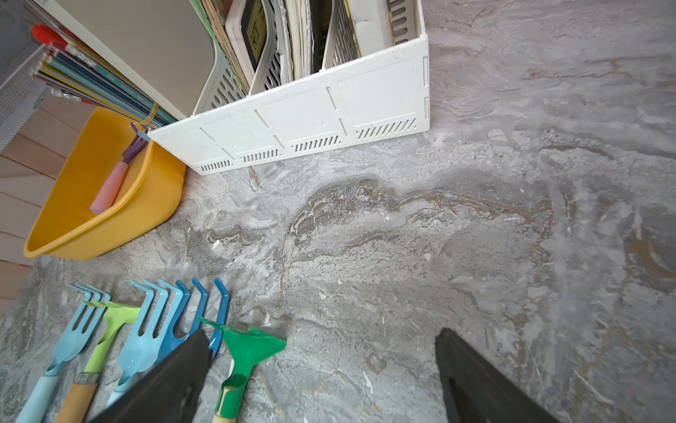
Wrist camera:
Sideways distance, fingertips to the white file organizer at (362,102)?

3.4 centimetres right

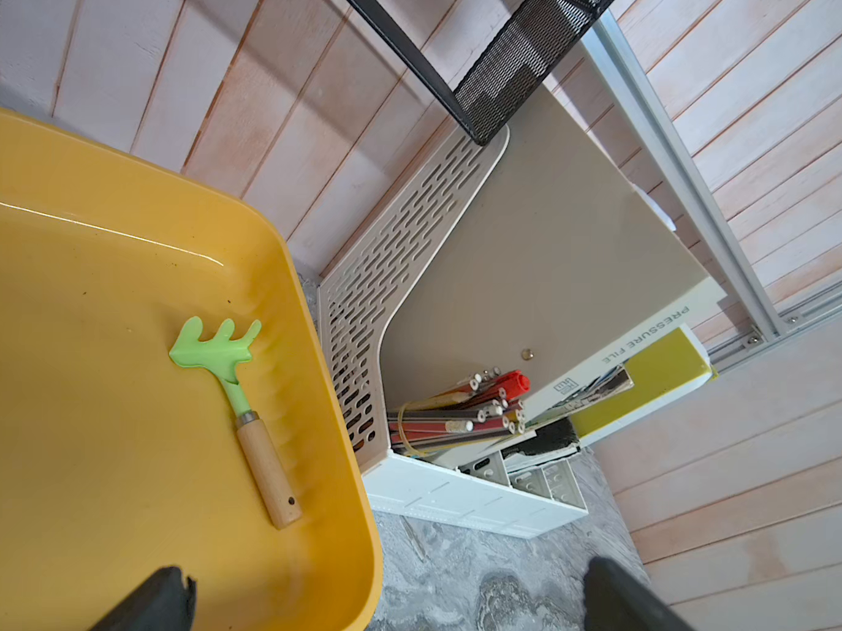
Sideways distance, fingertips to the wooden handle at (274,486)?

8.3 centimetres left

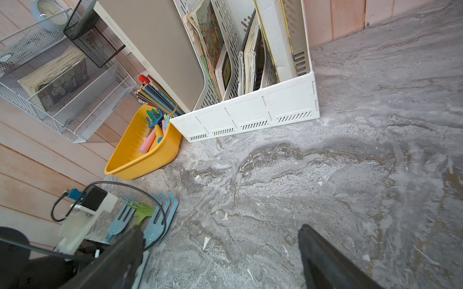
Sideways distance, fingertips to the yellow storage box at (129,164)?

25.1 centimetres left

